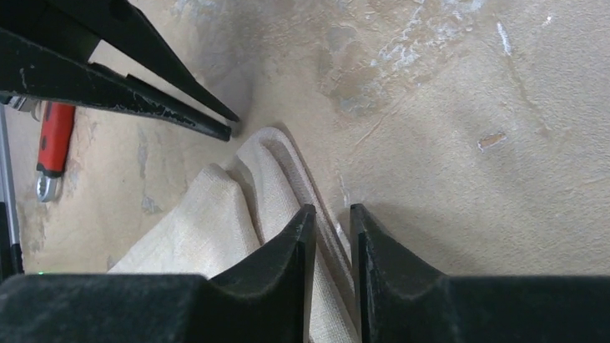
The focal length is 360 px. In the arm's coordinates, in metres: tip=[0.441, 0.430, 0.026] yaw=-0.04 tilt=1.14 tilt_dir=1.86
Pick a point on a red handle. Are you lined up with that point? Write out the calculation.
Red handle: pixel (58, 117)
Spot straight below the gripper: (346, 211)
Gap right in the picture: about -0.306 m
Gap up in the picture: about 0.091 m
Picture right, in the arm's axes = (cos(yaw), sin(yaw)) = (cos(-0.04), sin(-0.04)) = (0.999, -0.040)
Picture up, in the arm's axes = (-sin(yaw), cos(yaw)) = (0.040, 0.999)
Move = gap right * picture right + gap up * picture up = -0.306 * (0.999, -0.040) + 0.091 * (0.040, 0.999) = (-0.302, 0.103) m
Target = tip + move = (0.441, 0.430) + (-0.302, 0.103) = (0.139, 0.533) m
Length of the move = sqrt((-0.302)^2 + 0.103^2) = 0.319 m
Lined up (within 0.02 m)? 0.319 >= 0.02, so no
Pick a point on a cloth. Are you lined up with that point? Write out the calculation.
Cloth: pixel (233, 213)
Spot straight below the gripper: (346, 211)
Gap right in the picture: about -0.067 m
Gap up in the picture: about 0.000 m
Picture right, in the arm's axes = (cos(yaw), sin(yaw)) = (cos(-0.04), sin(-0.04)) = (0.999, -0.040)
Picture up, in the arm's axes = (-sin(yaw), cos(yaw)) = (0.040, 0.999)
Move = gap right * picture right + gap up * picture up = -0.067 * (0.999, -0.040) + 0.000 * (0.040, 0.999) = (-0.067, 0.003) m
Target = tip + move = (0.441, 0.430) + (-0.067, 0.003) = (0.374, 0.433) m
Length of the move = sqrt((-0.067)^2 + 0.003^2) = 0.067 m
Lined up (within 0.02 m)? 0.067 >= 0.02, so no
